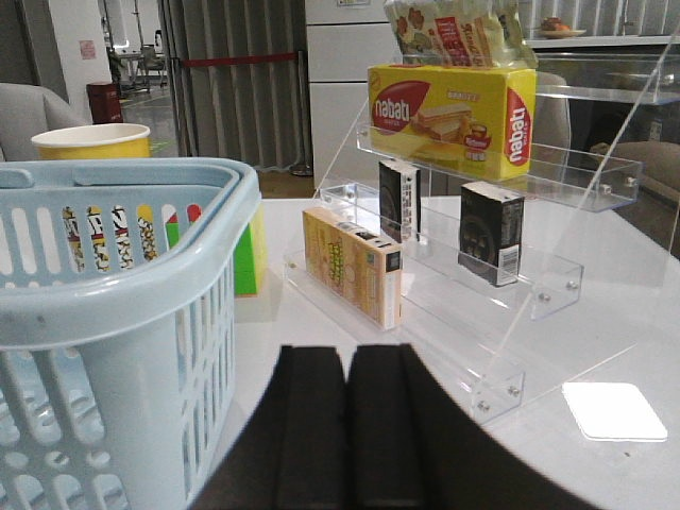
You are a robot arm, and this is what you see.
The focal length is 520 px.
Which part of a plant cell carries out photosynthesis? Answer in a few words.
The chloroplast
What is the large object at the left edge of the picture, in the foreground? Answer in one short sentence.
It is a light blue plastic basket with slotted sides.
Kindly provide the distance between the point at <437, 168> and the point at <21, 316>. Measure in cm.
about 40.2 cm
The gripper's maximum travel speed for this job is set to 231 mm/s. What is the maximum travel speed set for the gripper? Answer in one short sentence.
The maximum travel speed is 231 mm/s.
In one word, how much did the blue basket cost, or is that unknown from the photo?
Unknown
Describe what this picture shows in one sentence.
A robot gripper faces a white table holding a light blue plastic basket and a clear tiered rack with several small packages on it.
